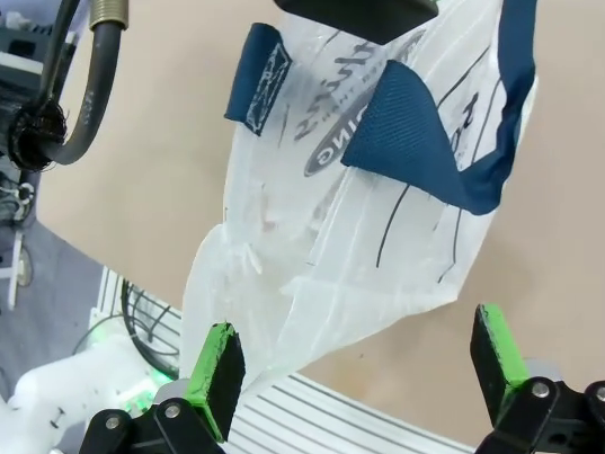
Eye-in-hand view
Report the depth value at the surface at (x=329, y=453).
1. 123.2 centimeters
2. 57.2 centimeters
2.
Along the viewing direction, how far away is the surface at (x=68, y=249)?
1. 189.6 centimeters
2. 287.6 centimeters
1.
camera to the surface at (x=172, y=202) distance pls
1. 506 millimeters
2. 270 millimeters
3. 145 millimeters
1.
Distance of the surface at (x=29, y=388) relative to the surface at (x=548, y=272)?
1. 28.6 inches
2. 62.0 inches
1.
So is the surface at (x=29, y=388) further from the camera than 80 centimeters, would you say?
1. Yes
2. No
2.
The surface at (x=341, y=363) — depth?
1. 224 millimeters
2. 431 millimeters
2.
